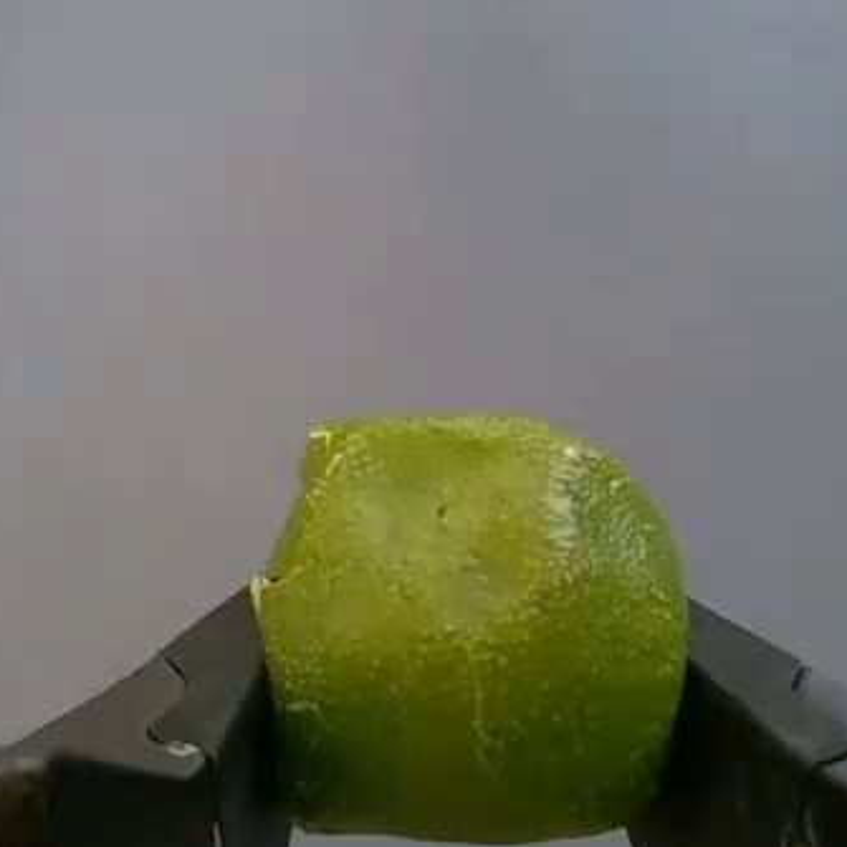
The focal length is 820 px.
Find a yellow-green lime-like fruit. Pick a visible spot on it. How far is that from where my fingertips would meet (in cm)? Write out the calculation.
Where the fingertips would meet: at (429, 600), depth ≈ 11.0 cm
Yellow-green lime-like fruit: at (474, 615), depth ≈ 7.1 cm
Forward = object depth − fingertip depth = 7.1 − 11.0 = -3.9 cm
Right of the fingertips ≈ 0.0 cm
Down from the fingertips ≈ -0.5 cm
Distance = √(forward² + right² + down²) = √((-3.9)² + 0.0² + (-0.5)²) = 3.9 cm
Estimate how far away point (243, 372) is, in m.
0.229
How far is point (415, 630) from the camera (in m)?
0.071
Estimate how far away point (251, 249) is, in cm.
23.7
